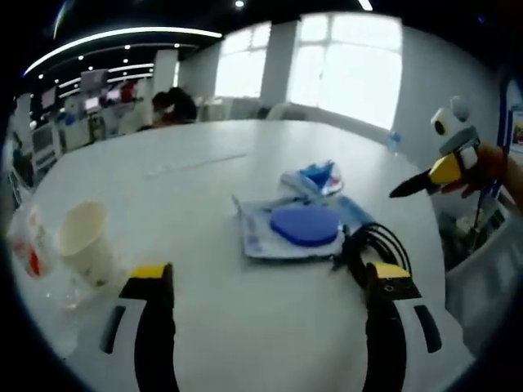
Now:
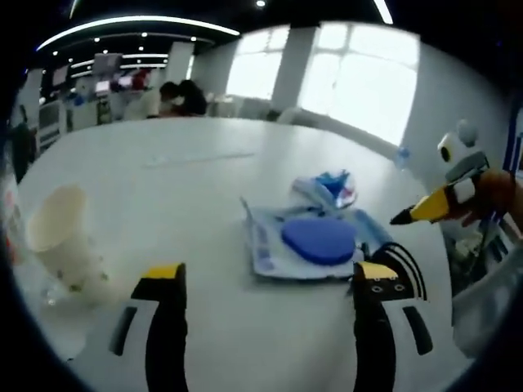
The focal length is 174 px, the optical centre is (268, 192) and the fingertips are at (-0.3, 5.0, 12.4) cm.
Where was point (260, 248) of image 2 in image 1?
[249, 236]
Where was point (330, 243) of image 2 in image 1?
[315, 228]
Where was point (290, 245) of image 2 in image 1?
[278, 232]
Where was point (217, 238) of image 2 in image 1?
[214, 232]
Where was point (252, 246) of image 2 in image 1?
[243, 235]
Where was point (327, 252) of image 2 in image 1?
[312, 236]
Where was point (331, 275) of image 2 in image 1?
[313, 254]
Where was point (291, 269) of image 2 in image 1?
[278, 251]
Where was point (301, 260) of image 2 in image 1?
[288, 243]
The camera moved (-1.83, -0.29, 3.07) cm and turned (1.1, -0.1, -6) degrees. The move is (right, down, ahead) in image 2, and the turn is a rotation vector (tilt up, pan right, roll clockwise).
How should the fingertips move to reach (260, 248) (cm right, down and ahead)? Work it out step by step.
In image 1: (249, 236)
Lens distortion: small
Without the rotation = (249, 236) rotated by (-1.1, 0.1, 6) degrees = (245, 237)
Disparity in x = 245 - 260 = -15 px
Pixels from centre = 245 - 268 = -23 px
Depth = (focal length * move right - pixels from centre * move ahead) / disparity = (174 * (-1.83) - (-23) * 3.07) / (-15) = (-318.42 - (-70.61)) / (-15) = -247.81 / (-15) = 16.5 cm
Right of the camera ≈ -0.8 cm
Down from the camera ≈ 5.6 cm
Offset = (right, down, depth) - fingertips = (-0.8, 5.6, 16.5) - (-0.3, 5.0, 12.4) = (-0.5, 0.6, 4.1) cm
Is that point where the fingertips would close? no
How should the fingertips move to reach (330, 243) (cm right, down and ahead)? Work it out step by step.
In image 1: (315, 228)
Lens distortion: too large to triangulate
Depth by eye ≈ 19.5 cm
Right of the camera ≈ 7.6 cm
Down from the camera ≈ 6.3 cm
Offset = (right, down, depth) - fingertips = (7.6, 6.3, 19.5) - (-0.3, 5.0, 12.4) = (7.9, 1.3, 7.1) cm
Is that point where the fingertips would close? no
